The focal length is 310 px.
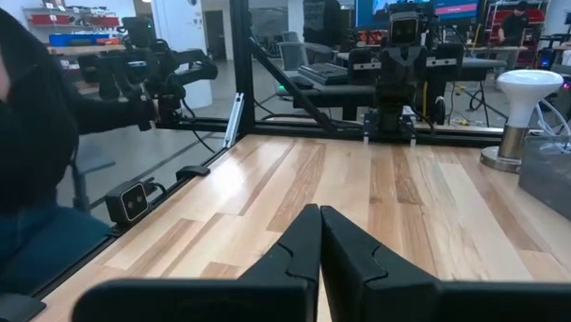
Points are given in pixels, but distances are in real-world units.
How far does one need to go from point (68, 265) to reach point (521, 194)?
0.656m

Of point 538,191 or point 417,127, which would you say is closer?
point 538,191

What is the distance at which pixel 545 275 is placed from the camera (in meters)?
0.327

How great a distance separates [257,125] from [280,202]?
40.1 centimetres

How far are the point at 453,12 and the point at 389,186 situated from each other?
2.281 ft

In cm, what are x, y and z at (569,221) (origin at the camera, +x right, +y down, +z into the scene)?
(39.6, 8.4, 41.7)

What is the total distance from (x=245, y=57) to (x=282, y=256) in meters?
0.742

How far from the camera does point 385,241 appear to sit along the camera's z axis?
390 millimetres

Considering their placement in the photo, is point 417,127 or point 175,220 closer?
point 175,220

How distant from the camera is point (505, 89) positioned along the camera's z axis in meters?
0.546

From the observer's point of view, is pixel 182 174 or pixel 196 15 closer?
pixel 182 174

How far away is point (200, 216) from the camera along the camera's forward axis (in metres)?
0.453

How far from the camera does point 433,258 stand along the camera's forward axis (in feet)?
1.174

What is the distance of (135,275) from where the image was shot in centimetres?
34.4

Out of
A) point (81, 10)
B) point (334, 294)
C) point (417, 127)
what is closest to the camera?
point (334, 294)

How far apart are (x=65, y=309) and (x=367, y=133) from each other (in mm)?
637

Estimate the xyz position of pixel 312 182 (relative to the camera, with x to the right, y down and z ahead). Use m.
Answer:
(0.048, 0.039, 0.547)

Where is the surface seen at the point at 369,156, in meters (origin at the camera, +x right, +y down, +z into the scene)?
(0.181, -0.010, 0.657)

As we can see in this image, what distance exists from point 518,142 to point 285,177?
0.445 m

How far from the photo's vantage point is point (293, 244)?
74 mm

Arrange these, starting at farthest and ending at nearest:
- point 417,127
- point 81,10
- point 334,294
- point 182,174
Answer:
point 81,10 > point 417,127 > point 182,174 > point 334,294

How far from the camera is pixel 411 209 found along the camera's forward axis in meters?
0.459

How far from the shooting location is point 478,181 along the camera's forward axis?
21.08 inches
